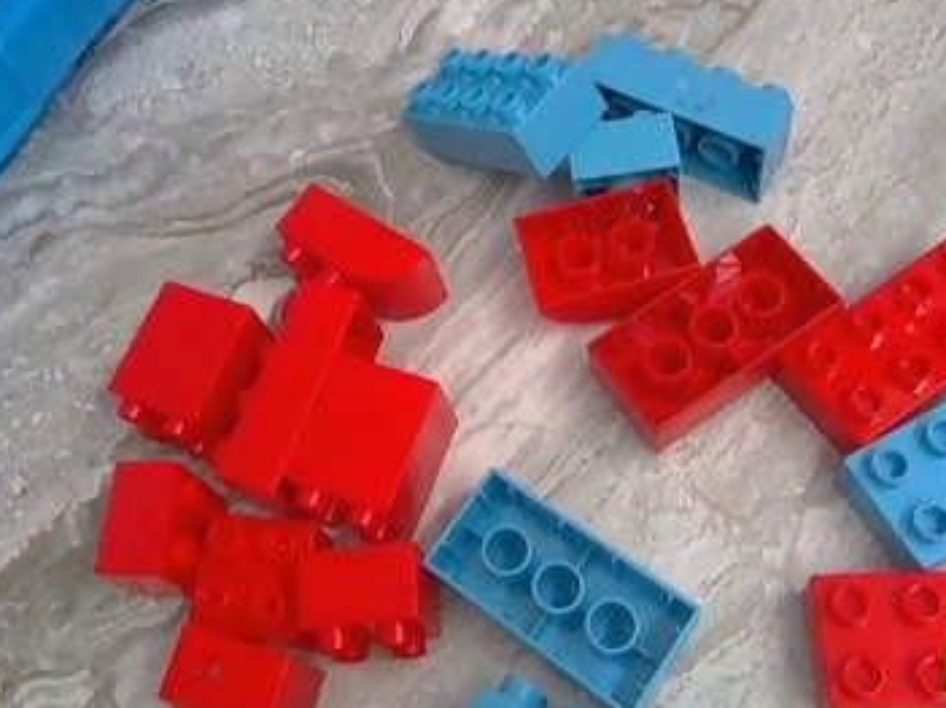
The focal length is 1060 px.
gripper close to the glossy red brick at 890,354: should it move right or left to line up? right
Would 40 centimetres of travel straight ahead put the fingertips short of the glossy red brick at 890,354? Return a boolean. false
